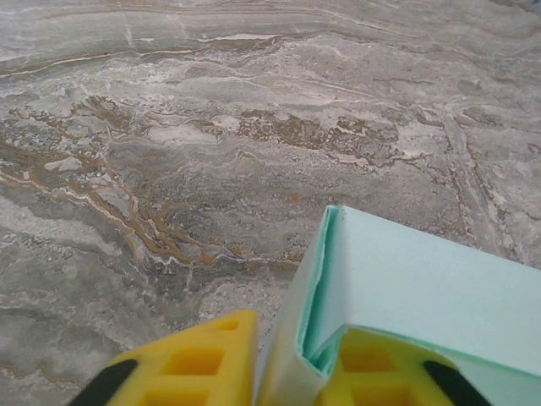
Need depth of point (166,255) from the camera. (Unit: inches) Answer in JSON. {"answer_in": 6.3}
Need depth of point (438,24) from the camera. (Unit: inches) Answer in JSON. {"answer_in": 14.2}
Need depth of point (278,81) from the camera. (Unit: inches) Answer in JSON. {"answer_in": 9.6}
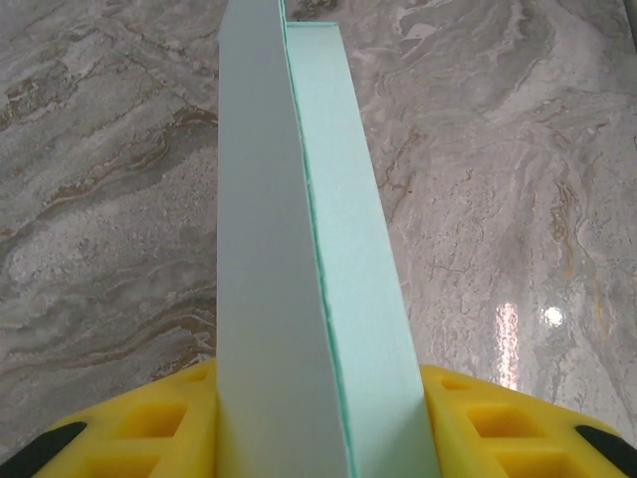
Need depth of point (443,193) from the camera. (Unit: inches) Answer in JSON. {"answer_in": 10.6}
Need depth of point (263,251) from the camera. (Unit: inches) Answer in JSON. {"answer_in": 3.2}
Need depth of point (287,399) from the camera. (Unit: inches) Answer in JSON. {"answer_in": 2.6}
